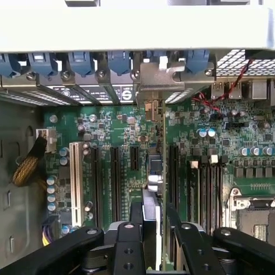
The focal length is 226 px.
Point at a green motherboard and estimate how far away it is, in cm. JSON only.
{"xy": [113, 123], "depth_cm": 23.9}
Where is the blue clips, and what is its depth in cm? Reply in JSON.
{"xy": [81, 62], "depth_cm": 11.5}
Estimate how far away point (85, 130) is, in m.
0.239
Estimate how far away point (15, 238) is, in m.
0.192
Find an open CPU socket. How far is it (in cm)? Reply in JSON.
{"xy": [261, 221], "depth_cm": 24.2}
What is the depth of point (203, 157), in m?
0.223
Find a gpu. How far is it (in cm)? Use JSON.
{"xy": [154, 175], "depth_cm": 14.5}
